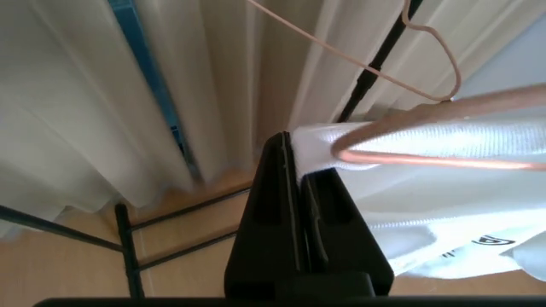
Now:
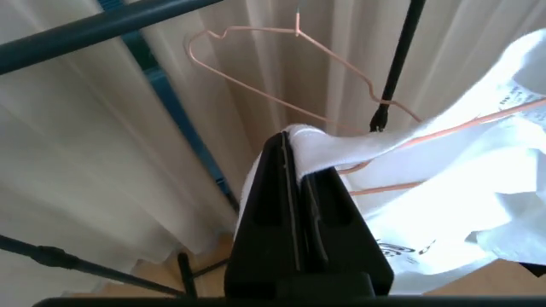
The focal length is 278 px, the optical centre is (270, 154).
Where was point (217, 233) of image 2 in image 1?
[165, 188]
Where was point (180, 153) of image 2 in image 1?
[132, 86]
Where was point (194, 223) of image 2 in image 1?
[139, 173]
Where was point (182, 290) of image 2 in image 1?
[118, 243]
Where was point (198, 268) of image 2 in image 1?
[137, 221]
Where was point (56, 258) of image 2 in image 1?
out of view
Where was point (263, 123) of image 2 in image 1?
[237, 69]
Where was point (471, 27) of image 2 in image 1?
out of view
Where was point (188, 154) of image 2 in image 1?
[143, 89]
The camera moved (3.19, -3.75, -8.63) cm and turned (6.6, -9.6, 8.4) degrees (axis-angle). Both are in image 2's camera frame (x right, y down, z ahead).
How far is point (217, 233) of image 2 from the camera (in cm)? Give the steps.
Same point in image 1: (165, 188)
Lens distortion: small
With the camera's turn undone = (165, 188) rotated by (-6.6, 9.6, -8.4) degrees = (222, 230)
Shift in x = 222 - 217 = 5 px, too small to triangulate
Estimated depth ≈ 136.0 cm
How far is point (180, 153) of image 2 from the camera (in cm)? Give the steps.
Same point in image 1: (132, 86)
Lens distortion: small
With the camera's turn undone = (132, 86) rotated by (-6.6, 9.6, -8.4) degrees = (182, 138)
Shift in y = 138 - 153 = -15 px
Pixels from centre = 138 - 154 = -16 px
Depth = (focal length * move down - pixels from centre * move ahead) / shift = (278 * (-3.75) - (-16) * (-8.63)) / (-15) = (-1042.5 - 138.08) / (-15) = -1180.58 / (-15) = 78.7 cm
